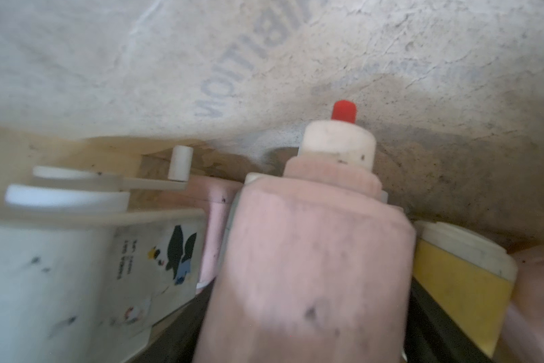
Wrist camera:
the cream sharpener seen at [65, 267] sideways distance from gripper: 7.8 cm left.
